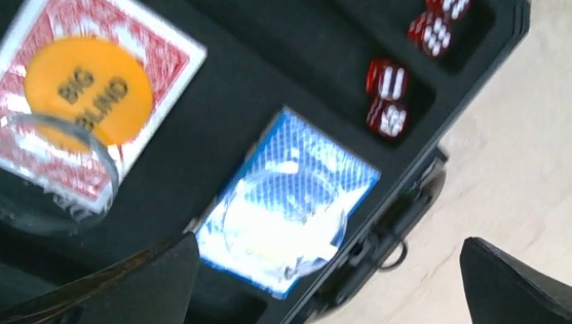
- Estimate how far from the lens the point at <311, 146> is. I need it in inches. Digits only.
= 8.7
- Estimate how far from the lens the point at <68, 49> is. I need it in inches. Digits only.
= 7.6
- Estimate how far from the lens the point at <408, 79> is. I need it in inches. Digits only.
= 9.2
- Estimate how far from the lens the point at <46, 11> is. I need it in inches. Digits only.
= 7.4
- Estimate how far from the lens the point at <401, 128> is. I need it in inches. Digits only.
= 9.4
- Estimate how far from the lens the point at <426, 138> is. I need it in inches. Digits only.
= 9.4
